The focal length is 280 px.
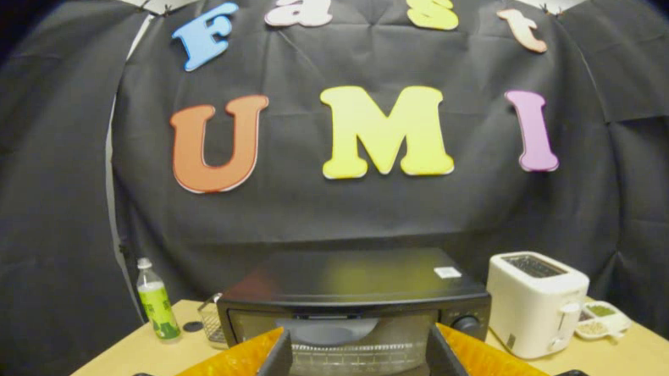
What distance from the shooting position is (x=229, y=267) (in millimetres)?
671

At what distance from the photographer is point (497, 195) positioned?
25.58 inches

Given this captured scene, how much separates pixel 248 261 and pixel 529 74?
1.108 m

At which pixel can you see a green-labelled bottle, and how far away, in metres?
(157, 301), 0.413 metres

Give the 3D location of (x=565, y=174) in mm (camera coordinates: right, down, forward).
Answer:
(718, -87, 655)

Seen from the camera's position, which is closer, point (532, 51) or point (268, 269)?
point (268, 269)

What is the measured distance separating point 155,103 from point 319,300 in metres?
0.912

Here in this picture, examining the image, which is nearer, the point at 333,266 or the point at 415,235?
the point at 333,266

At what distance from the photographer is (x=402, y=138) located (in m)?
0.707

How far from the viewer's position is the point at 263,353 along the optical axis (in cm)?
10.5

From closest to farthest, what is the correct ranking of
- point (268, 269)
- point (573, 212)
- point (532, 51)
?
1. point (268, 269)
2. point (573, 212)
3. point (532, 51)

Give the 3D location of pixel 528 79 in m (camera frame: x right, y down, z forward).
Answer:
(0.626, -0.463, 0.698)

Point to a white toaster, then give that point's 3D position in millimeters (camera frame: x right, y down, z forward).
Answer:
(536, 303), at (285, 175, 281)

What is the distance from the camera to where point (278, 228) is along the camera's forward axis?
67.0 cm

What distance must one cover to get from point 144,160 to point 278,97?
46.4 cm

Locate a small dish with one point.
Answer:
[603,320]

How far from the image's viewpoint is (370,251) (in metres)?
0.457

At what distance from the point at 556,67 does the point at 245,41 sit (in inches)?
43.55

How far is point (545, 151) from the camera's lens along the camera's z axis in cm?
65.1

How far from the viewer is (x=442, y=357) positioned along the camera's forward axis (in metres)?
0.097
